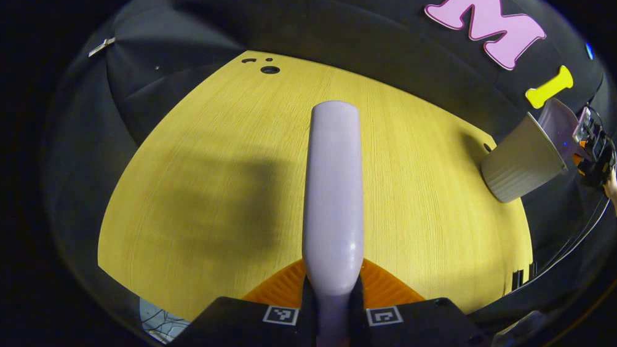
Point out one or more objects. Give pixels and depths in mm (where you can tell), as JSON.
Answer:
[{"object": "black cloth wall", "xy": [337, 24], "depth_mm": 434}, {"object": "dustpan", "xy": [558, 123]}, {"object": "cable", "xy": [577, 240]}, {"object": "pale lilac small broom", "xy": [334, 191], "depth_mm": 115}, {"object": "yellow desktop", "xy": [202, 191], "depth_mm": 282}, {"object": "bin", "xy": [521, 166]}]

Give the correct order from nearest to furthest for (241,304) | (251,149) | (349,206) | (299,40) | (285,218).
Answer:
(241,304) < (349,206) < (285,218) < (251,149) < (299,40)

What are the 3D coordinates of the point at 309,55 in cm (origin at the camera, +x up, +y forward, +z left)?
(47.0, 57.6, 0.8)

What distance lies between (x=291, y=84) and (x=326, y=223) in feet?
1.623

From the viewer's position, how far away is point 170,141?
0.319m

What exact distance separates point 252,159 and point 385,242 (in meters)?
0.276

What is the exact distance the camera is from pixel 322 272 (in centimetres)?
9.9

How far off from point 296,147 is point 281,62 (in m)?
0.428

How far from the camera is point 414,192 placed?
36.0 centimetres

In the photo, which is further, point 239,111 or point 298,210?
point 239,111

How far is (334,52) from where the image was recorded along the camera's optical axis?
54.6 centimetres

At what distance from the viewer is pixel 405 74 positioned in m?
0.545

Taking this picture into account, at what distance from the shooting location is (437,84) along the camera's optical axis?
52.9 cm

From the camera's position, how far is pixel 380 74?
1.911 feet

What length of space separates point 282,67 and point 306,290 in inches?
25.68

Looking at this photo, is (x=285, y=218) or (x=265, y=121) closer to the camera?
(x=285, y=218)

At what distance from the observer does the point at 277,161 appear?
0.340 meters

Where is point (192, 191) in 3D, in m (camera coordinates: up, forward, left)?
(-0.033, 0.278, 0.188)
